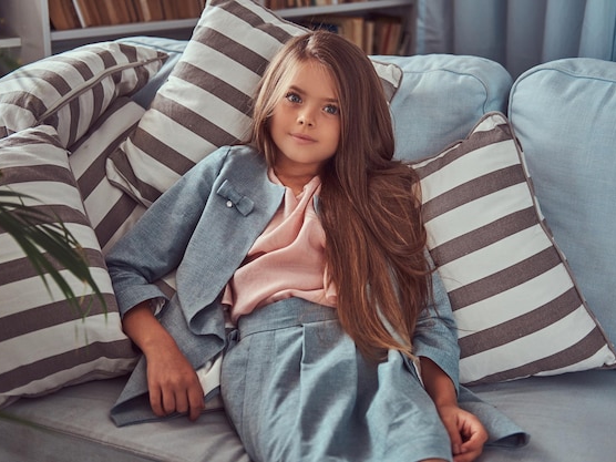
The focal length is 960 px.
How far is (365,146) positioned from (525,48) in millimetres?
1003

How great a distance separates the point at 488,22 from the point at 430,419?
1487mm

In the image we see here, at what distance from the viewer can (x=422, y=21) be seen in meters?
2.63

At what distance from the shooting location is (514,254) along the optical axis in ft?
4.87

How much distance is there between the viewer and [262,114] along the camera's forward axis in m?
1.58

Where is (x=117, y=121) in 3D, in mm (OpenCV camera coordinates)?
(-350, -202, 1763)

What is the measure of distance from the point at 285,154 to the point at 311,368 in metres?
0.40

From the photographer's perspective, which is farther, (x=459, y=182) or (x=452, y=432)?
(x=459, y=182)

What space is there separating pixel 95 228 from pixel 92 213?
30 millimetres

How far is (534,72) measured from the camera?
1.71 meters

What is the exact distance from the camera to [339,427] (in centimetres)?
124

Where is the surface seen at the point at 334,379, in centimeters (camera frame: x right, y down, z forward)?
(4, 21, 132)

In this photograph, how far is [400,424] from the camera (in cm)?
123

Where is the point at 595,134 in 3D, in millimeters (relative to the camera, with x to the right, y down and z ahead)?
(473, -159, 1572)

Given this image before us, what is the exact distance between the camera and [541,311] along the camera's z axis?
4.80ft

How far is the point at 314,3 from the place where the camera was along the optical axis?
2857 mm

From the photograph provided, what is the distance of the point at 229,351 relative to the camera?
142cm

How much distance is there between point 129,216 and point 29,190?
0.29 meters

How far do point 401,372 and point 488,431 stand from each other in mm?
142

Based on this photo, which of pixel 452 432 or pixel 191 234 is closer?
pixel 452 432
